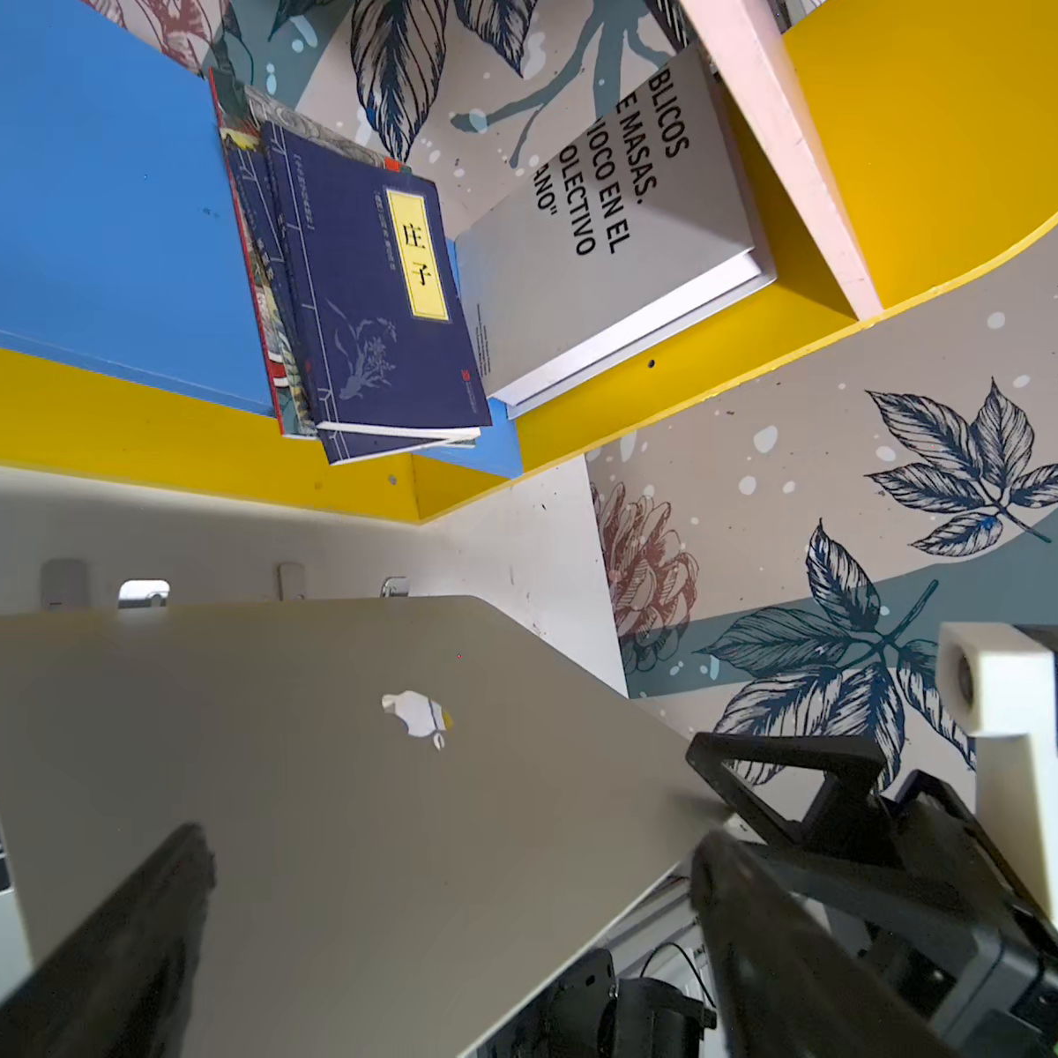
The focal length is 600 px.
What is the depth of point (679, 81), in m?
0.39
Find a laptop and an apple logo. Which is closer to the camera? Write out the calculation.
Laptop: at (436, 799), depth ≈ 22.0 cm
Apple logo: at (413, 707), depth ≈ 27.2 cm
Comparison: 22.0 < 27.2
Closer: laptop
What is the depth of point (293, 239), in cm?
35.1
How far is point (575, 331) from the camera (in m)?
0.42
